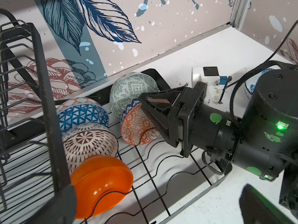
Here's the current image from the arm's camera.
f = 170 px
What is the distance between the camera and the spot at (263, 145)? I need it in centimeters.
16.3 centimeters
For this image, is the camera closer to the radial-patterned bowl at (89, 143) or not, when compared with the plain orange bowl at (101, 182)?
no
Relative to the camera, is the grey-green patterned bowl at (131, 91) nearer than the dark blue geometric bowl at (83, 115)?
no
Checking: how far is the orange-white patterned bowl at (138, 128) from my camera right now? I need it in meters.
0.366 meters
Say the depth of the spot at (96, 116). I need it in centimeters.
34.3 centimeters
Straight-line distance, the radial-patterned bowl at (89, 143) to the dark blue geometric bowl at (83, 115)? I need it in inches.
2.6 inches
